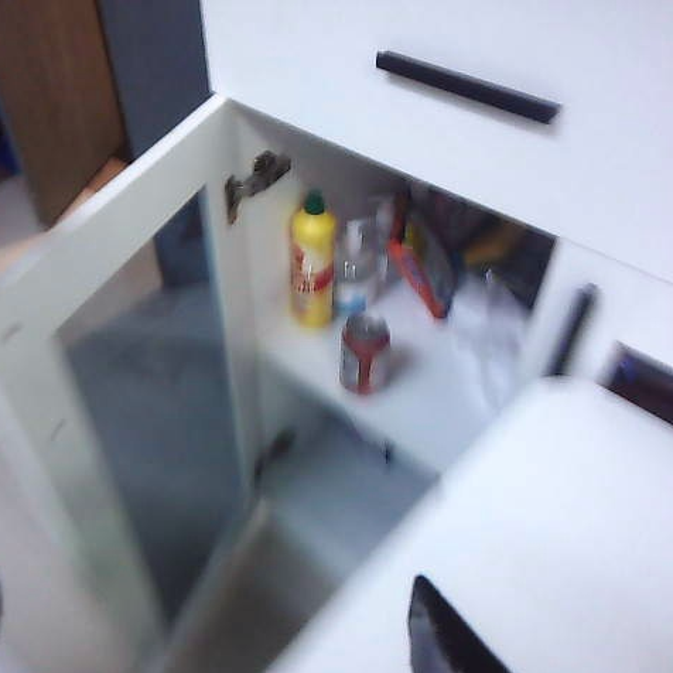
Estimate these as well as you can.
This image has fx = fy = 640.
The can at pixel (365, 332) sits 84.7 cm from the camera.
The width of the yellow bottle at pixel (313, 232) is 5.8 cm.
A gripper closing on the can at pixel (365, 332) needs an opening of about 6.2 cm.
